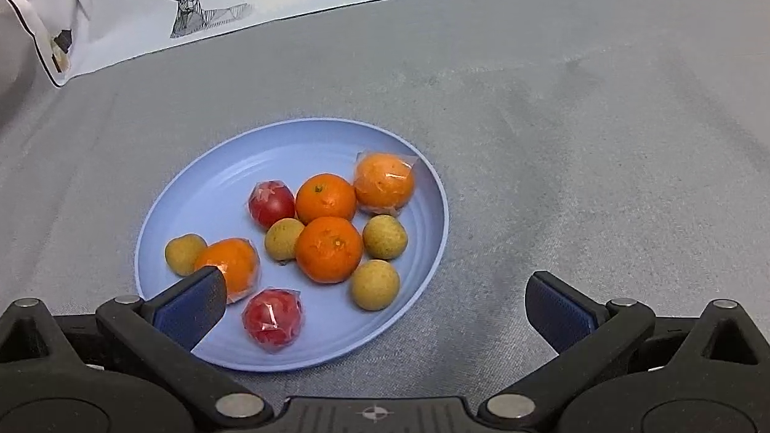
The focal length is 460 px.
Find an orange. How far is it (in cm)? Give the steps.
Position in the image: (327, 247)
Opposite edges: (295, 250), (362, 250)
Span in the image = 362 − 295 = 67 px
True span ≈ 3.8 cm
Depth = focal length × true span ÷ span in the image = 460 × 3.8 ÷ 67 = 26.1 cm
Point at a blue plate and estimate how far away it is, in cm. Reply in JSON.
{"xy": [204, 199], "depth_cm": 32.3}
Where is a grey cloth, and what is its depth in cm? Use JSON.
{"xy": [663, 136], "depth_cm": 31.0}
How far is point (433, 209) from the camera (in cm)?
27.4
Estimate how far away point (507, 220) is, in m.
0.276
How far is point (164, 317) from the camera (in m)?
0.097
